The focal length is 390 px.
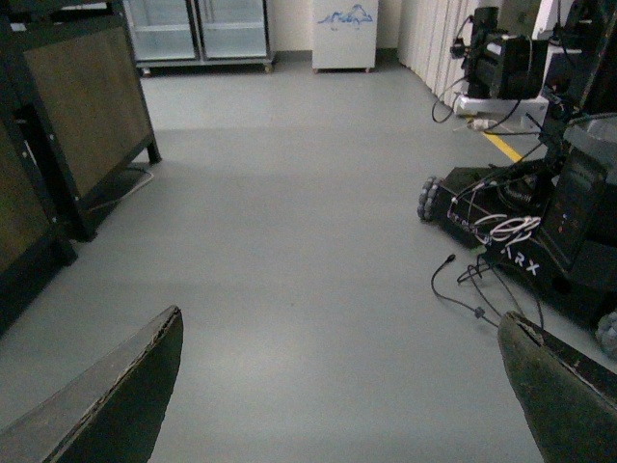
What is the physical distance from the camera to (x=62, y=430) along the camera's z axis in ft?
0.198

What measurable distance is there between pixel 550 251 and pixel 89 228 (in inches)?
52.21

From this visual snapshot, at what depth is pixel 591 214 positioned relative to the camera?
73.0cm

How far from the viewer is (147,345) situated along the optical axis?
8.1 cm

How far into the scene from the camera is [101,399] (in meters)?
0.067

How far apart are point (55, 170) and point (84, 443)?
4.341ft

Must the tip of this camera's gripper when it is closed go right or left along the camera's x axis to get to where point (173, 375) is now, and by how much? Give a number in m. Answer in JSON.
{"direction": "left", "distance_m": 0.041}

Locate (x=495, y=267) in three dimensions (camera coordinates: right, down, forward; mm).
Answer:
(506, 86, 1039)

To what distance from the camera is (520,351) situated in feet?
0.294

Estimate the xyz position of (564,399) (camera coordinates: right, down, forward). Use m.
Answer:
(0.051, 0.033, 0.076)

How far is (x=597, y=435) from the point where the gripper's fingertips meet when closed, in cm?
5.6

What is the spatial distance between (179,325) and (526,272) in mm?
1005

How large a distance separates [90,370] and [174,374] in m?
0.025

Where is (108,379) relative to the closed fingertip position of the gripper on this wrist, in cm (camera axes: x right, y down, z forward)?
(-4.5, 0.4, -2.9)

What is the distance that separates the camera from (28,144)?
3.549 feet

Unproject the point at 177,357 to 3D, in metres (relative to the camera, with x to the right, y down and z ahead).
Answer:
(-0.033, 0.030, 0.096)

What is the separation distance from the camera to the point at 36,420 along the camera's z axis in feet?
0.208

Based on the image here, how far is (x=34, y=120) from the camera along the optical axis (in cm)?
106.4

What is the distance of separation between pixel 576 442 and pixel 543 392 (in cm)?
1.0

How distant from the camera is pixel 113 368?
7.4cm
